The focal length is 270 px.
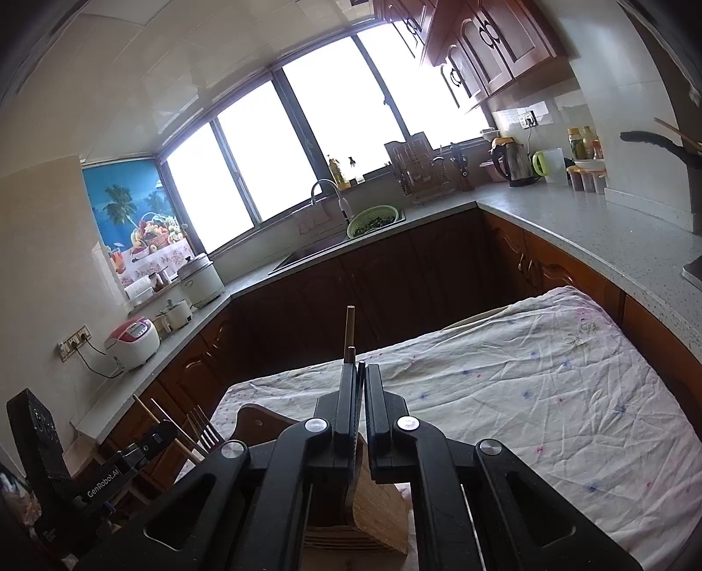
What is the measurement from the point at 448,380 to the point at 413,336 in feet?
3.574

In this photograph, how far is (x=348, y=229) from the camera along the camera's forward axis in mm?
1505

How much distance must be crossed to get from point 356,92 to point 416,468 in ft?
6.963

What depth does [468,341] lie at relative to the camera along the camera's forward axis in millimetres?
407

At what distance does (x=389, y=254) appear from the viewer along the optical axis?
125.7 centimetres

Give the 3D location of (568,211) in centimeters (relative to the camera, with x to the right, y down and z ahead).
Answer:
(60.5, -25.7, 56.4)

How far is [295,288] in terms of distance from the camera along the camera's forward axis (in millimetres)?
1400

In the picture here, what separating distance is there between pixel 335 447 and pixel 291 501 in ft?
0.080

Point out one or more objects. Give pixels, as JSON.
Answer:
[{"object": "wooden chopstick", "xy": [350, 330]}]

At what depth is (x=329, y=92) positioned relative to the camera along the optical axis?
153.6cm

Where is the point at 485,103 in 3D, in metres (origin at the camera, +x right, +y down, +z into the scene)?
(0.915, -1.399, 1.371)

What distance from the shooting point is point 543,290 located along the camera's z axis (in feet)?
2.235

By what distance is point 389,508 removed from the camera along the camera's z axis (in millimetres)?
174

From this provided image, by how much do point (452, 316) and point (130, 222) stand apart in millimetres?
2322

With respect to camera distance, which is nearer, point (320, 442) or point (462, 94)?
point (320, 442)

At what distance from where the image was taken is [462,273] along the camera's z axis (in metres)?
1.233

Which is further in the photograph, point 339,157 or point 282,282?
point 339,157
